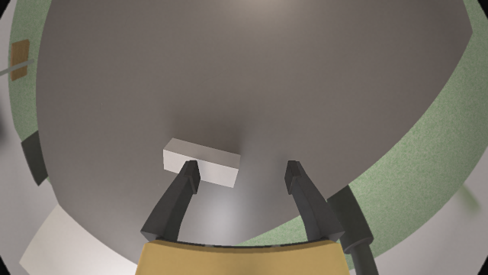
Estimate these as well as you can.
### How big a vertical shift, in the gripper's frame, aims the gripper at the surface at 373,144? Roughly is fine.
2 mm up in the wrist view.

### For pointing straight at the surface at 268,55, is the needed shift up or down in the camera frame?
That's a move up.

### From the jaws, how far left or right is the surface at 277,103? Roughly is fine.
Approximately 36 mm to the right.

